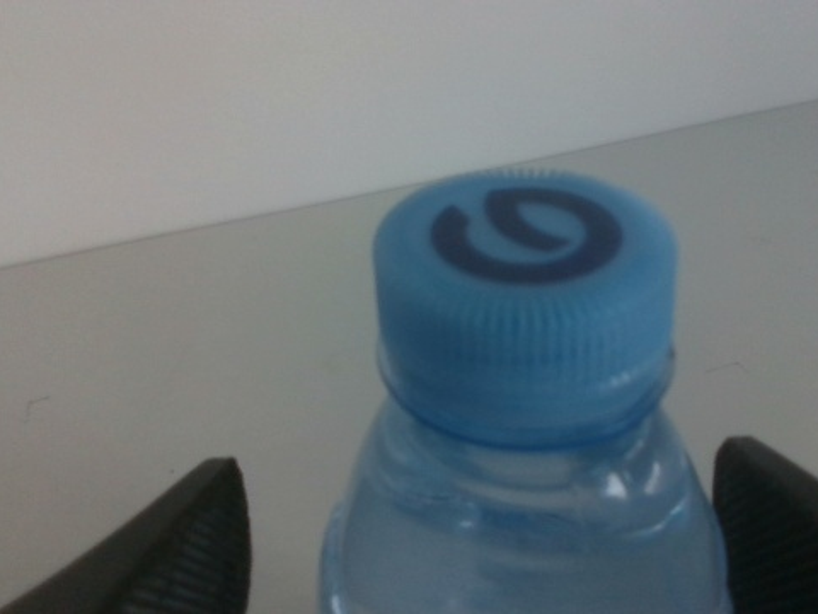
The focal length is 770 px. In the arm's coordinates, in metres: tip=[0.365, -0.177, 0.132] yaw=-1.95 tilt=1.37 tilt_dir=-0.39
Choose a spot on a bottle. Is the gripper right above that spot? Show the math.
Bottle: pixel (522, 446)
Going straight down, the gripper lands: below the image
Error right in the image ≈ 0.022 m
Error up in the image ≈ 0.127 m
Image right, in the arm's axes = (cos(yaw), sin(yaw)) = (cos(-1.95), sin(-1.95)) = (-0.370, -0.929)
Image up, in the arm's axes = (-sin(yaw), cos(yaw)) = (0.929, -0.370)
Move = error right × image right + error up × image up = 0.022 × (-0.370, -0.929) + 0.127 × (0.929, -0.370) = (0.110, -0.067) m
Target = tip + move = (0.365, -0.177) + (0.110, -0.067) = (0.475, -0.244) m
Distance to move = √(0.110² + (-0.067)²) = 0.129 m
Lined up (within 0.02 m)? 0.129 ≥ 0.02, so no
